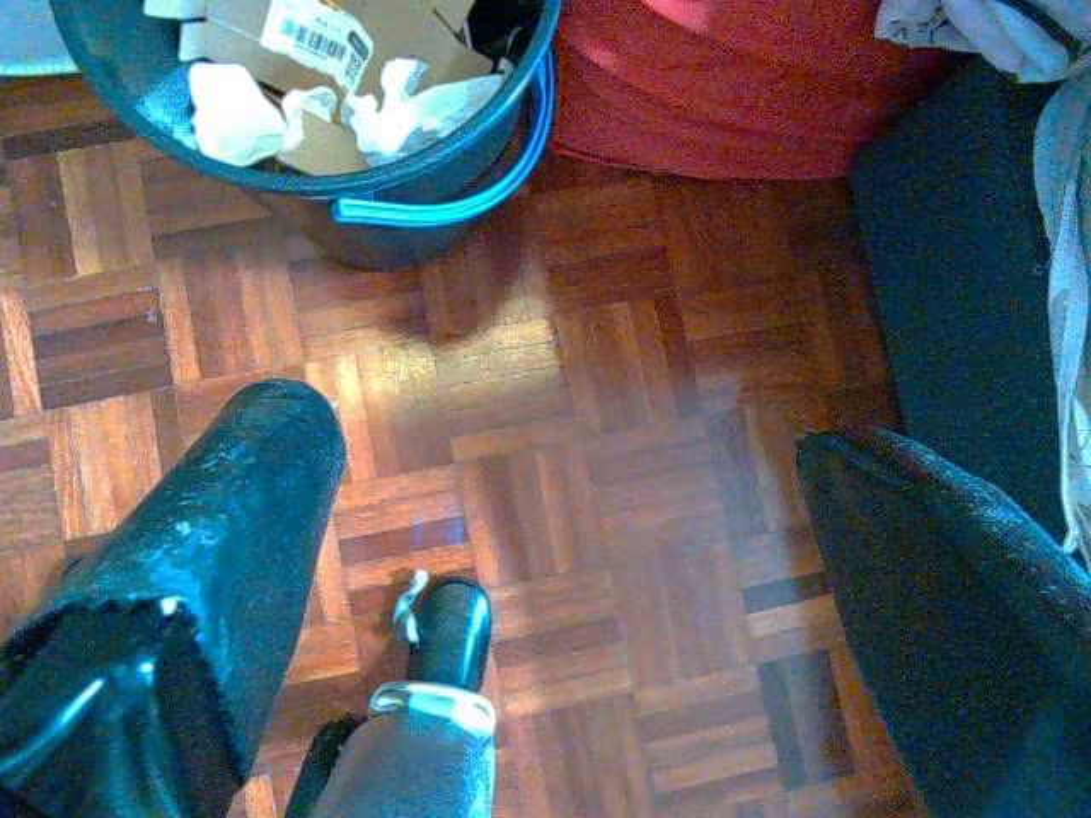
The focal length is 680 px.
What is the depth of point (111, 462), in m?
0.647
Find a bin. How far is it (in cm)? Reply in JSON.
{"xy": [387, 217], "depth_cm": 43.6}
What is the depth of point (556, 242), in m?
0.662
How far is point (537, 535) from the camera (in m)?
0.652
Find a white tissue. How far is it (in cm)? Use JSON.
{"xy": [241, 126], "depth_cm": 49.2}
